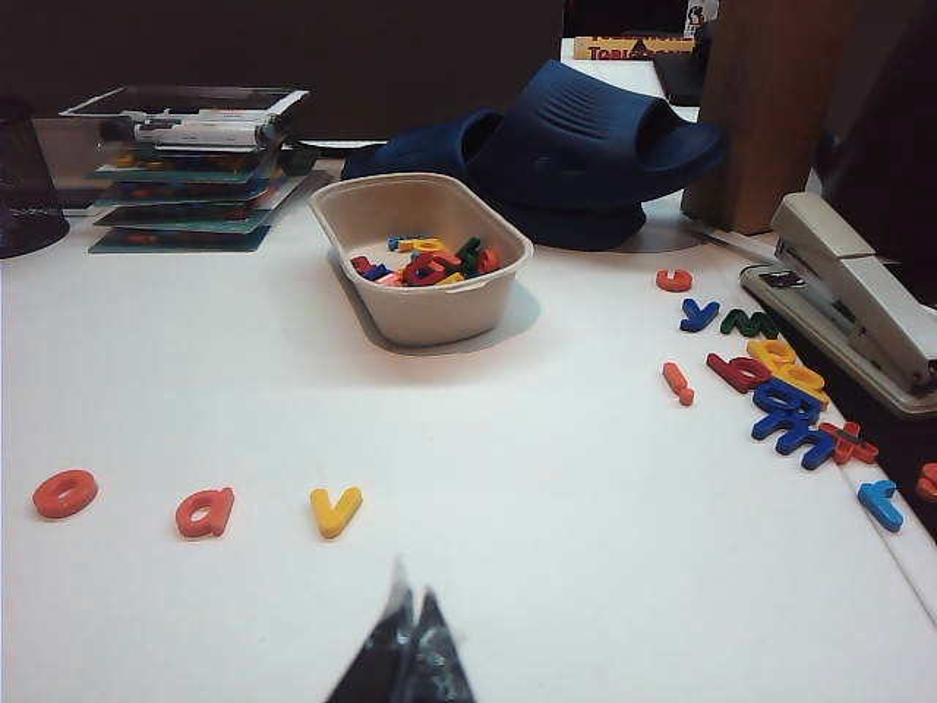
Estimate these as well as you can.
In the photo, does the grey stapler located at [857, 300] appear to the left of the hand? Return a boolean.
false
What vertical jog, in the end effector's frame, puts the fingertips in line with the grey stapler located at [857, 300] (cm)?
8.9 centimetres down
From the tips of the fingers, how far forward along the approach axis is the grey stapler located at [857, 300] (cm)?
27.2 centimetres
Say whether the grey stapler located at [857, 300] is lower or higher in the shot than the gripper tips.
higher
